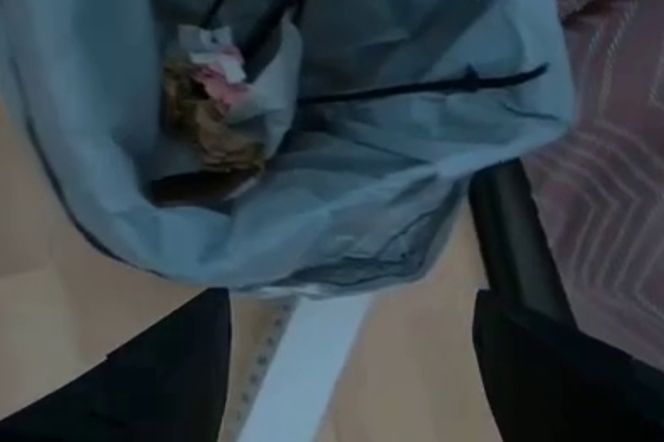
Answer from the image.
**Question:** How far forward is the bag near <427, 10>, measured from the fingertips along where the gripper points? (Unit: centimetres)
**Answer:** about 20.0 cm

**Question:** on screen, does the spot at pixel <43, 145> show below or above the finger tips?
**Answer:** above

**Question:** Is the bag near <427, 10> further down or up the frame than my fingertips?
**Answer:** up

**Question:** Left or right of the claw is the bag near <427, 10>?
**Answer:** right

